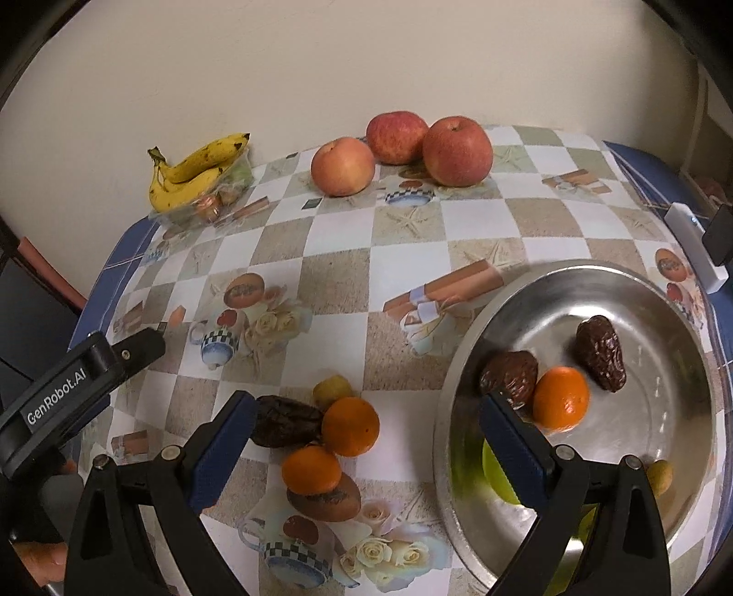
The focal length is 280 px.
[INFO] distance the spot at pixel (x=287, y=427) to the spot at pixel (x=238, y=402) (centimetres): 7.4
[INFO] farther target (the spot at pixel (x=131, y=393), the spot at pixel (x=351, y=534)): spot at pixel (x=131, y=393)
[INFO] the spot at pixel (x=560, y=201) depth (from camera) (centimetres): 21.8
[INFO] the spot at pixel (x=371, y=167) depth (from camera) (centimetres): 28.1
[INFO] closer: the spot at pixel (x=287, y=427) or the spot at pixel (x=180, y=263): spot at pixel (x=287, y=427)
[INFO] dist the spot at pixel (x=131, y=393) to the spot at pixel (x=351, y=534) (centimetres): 30.0
